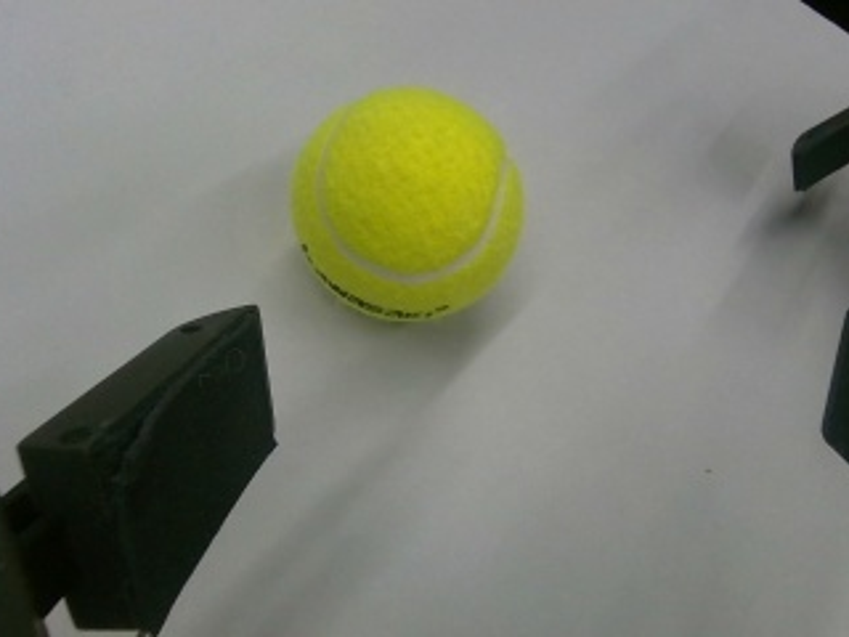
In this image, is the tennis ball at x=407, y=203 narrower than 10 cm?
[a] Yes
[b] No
a
